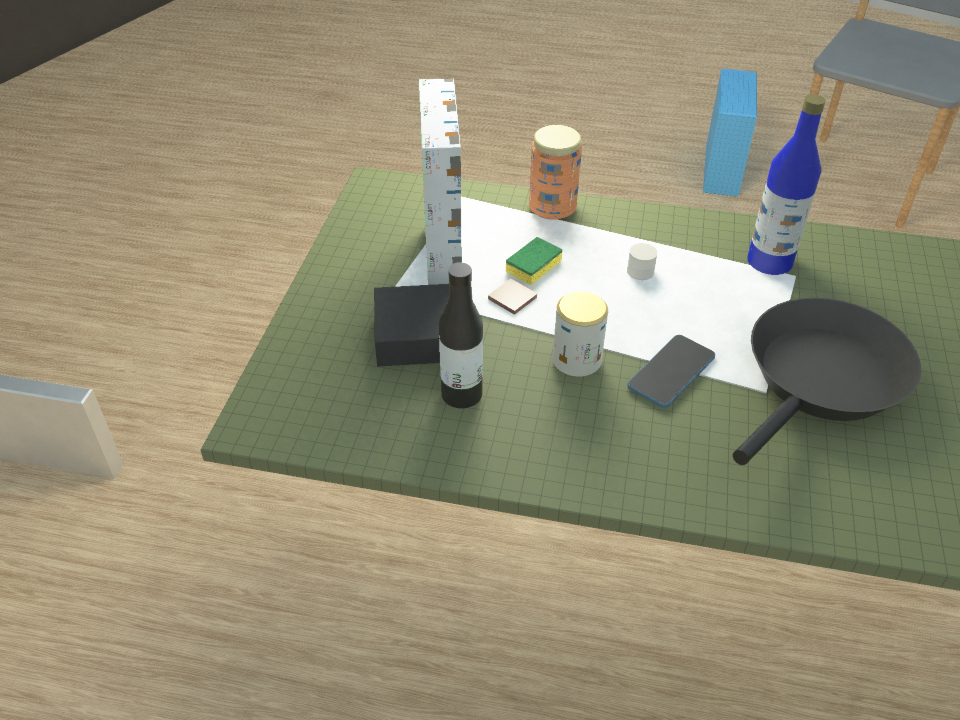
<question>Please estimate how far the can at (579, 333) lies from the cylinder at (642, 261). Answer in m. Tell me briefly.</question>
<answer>Straight line: 0.26 metres.</answer>
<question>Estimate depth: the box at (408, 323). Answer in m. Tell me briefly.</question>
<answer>Maybe 1.40 metres.</answer>
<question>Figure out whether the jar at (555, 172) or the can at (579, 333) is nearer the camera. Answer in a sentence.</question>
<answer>The closer one is the can.</answer>
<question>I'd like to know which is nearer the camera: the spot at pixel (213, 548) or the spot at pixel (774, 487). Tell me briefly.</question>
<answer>Looks like the spot at pixel (774, 487).</answer>
